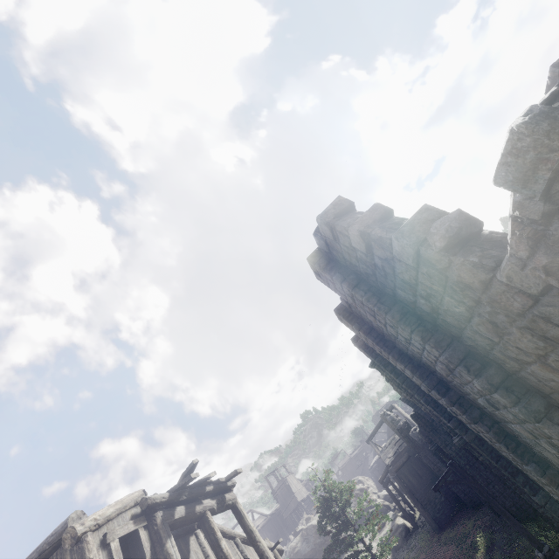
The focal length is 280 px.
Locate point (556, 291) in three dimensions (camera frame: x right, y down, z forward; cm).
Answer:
(278, 12, 280)

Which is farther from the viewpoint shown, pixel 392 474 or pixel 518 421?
pixel 392 474

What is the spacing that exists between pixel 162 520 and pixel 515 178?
10944 millimetres

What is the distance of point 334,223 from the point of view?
5637 millimetres

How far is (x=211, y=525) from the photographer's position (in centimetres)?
941

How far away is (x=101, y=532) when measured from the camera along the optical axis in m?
6.83

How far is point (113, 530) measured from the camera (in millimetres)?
6930

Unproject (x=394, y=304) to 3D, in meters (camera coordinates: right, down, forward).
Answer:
(2.63, 0.57, 6.39)

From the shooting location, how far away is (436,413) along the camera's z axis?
12.8 meters

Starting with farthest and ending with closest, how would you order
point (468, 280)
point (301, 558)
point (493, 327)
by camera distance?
point (301, 558) → point (493, 327) → point (468, 280)

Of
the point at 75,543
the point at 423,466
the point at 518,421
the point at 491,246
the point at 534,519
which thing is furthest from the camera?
the point at 423,466

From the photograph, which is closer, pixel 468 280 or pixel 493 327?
pixel 468 280

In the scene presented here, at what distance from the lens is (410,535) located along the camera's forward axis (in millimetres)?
26828

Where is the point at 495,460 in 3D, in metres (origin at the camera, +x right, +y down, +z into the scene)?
(8.72, 7.31, 11.27)

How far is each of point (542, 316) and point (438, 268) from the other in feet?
4.15

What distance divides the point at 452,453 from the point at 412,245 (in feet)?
61.4

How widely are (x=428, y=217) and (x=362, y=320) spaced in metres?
7.20

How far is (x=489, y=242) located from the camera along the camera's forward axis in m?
3.49

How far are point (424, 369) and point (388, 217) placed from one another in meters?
6.57

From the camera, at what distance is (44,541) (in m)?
6.59

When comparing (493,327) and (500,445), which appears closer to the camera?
(493,327)

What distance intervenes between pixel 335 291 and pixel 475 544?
68.1 feet

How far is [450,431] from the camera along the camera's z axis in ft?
42.5
